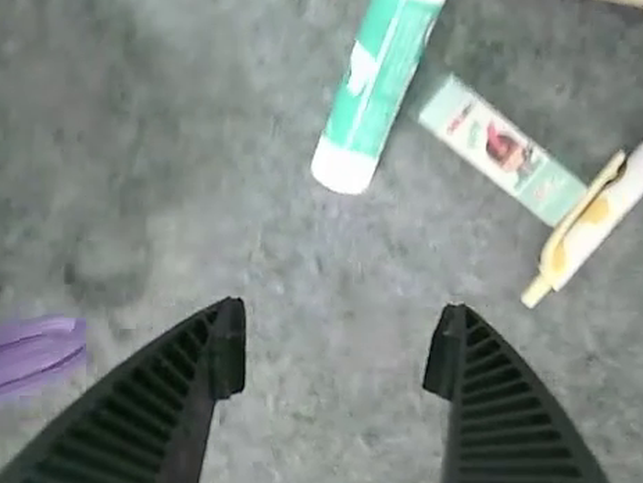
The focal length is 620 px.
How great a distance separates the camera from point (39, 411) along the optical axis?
239 millimetres

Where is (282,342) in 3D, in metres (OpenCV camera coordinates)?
(-0.014, 0.037, 0.232)

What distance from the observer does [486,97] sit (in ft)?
0.68

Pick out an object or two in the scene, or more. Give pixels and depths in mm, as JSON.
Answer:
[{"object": "cream clip pen", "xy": [627, 197], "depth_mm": 211}, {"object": "carpet", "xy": [300, 371], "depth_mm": 236}, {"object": "small green packet", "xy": [495, 150], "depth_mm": 200}]

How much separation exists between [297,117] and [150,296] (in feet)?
0.27

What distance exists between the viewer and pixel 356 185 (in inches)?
7.82

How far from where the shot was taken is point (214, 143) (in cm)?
20.8

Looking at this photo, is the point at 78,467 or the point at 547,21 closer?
the point at 78,467

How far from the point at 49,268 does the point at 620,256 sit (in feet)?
0.66

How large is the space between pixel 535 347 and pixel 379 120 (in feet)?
0.35

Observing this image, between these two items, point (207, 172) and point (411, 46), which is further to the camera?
point (207, 172)

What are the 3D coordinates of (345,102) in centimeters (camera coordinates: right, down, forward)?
(0.7, -4.2, 18.7)

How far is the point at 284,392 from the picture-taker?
0.24m

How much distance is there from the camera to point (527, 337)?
0.766 ft

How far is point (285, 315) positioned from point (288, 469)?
0.215 feet

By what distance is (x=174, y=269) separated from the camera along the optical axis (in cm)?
22.2

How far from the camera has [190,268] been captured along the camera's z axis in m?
0.22
